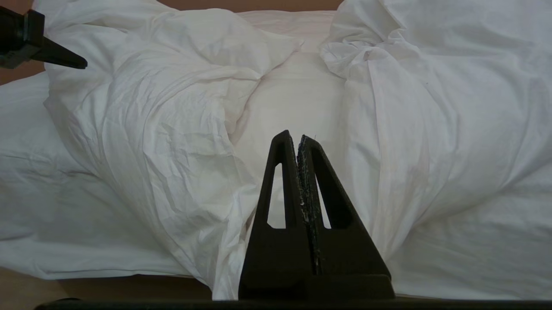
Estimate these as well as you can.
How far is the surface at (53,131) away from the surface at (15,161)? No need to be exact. Estimated: 74 mm.
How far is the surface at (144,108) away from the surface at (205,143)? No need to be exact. Estimated: 112 mm.
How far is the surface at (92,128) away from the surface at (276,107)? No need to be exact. Estimated: 269 mm.
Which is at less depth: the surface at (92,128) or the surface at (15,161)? The surface at (92,128), by the look of it.
